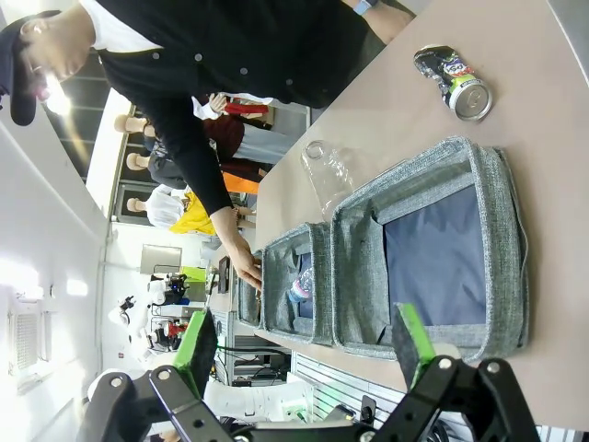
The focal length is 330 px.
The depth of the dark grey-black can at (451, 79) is 35.2 centimeters.
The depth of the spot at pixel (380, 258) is 51.8 centimeters.
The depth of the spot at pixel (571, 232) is 23.9 centimeters.
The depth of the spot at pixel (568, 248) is 24.1 centimeters.
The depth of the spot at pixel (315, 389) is 98.6 centimeters.
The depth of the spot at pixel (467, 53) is 37.1 centimeters.
